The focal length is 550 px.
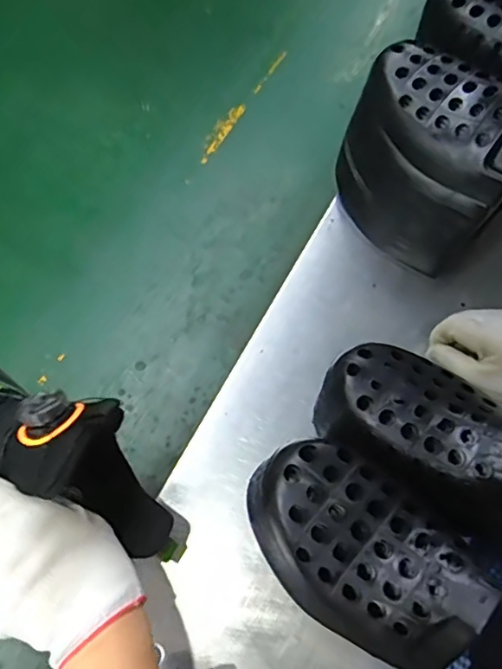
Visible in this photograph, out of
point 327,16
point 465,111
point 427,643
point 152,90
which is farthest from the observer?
point 327,16

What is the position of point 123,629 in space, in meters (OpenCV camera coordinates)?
(-0.073, 0.169, 0.311)

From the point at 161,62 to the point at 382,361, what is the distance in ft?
1.66

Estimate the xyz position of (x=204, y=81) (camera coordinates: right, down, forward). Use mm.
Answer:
(-55, -299, 651)

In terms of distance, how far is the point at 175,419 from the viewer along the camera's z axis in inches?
19.42

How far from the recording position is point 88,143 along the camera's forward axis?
0.62 metres

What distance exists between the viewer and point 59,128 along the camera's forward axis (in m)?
0.63

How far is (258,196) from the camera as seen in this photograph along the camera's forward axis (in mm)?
597

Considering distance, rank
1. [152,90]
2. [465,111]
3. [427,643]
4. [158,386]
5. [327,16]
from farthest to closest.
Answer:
[327,16], [152,90], [158,386], [465,111], [427,643]

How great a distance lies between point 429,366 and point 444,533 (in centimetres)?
11.4

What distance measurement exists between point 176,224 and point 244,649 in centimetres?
40.7

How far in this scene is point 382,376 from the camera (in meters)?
0.36

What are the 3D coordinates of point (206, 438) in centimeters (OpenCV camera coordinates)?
(-3.8, 8.8, 46.2)

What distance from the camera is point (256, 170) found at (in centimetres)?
61.8

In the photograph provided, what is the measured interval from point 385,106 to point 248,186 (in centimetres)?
19.5

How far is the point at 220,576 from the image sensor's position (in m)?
0.42

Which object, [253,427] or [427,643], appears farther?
[253,427]

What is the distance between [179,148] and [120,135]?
69 millimetres

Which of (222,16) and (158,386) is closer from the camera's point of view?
(158,386)

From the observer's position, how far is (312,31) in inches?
28.09

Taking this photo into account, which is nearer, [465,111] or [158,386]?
[465,111]

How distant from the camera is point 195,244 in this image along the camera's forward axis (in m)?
0.58

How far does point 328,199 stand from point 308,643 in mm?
415
